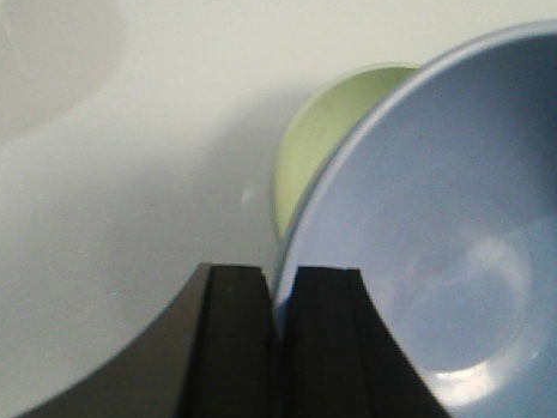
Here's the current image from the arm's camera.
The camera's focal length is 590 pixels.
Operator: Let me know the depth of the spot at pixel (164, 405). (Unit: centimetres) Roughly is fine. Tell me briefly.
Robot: It's about 7 centimeters away.
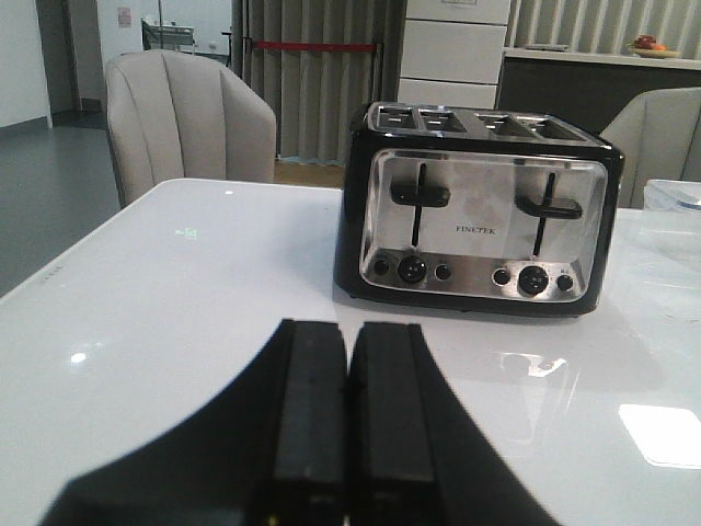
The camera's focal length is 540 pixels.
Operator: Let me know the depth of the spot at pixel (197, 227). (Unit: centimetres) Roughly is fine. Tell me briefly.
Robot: It's about 72 centimeters away.
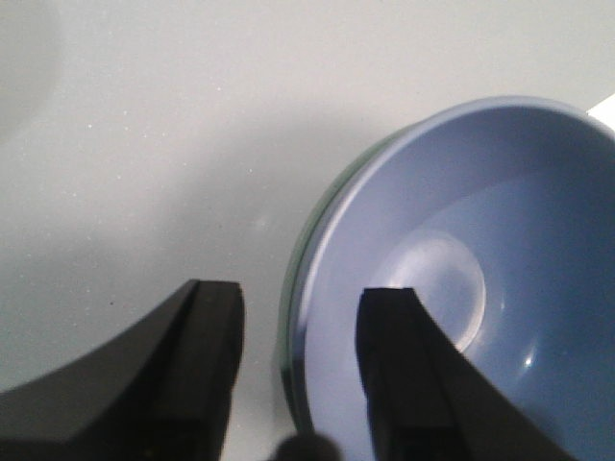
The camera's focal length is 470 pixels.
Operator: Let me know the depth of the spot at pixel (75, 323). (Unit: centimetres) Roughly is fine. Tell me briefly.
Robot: It's about 17 centimeters away.
